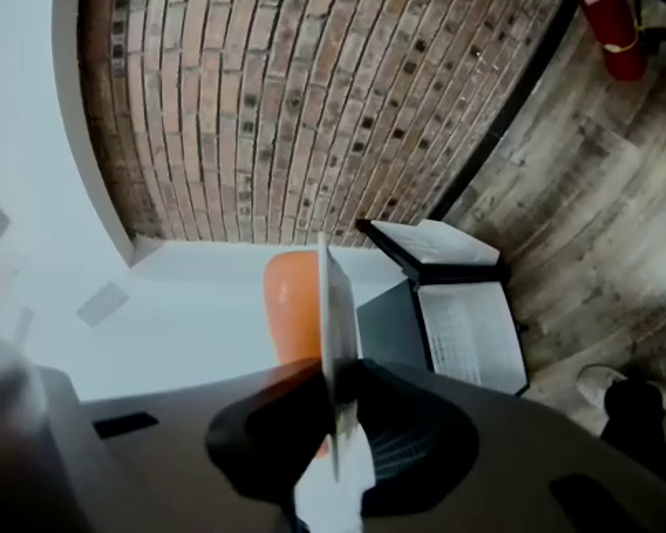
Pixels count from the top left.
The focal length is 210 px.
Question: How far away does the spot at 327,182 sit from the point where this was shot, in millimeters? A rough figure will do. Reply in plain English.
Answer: It's roughly 697 millimetres from the lens.

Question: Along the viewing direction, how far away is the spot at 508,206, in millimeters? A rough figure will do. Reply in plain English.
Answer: The depth is 594 millimetres.

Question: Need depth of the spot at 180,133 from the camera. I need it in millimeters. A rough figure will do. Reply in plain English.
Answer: Estimated at 469 millimetres.

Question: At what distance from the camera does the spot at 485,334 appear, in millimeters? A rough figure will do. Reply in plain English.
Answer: It's roughly 532 millimetres from the lens.

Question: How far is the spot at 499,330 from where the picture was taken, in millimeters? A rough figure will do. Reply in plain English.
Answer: The spot at 499,330 sits about 541 millimetres away.

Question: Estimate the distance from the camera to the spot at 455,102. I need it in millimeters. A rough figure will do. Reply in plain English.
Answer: Approximately 488 millimetres.

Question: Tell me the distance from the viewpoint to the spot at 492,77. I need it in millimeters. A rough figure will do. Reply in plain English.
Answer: 404 millimetres from the camera.

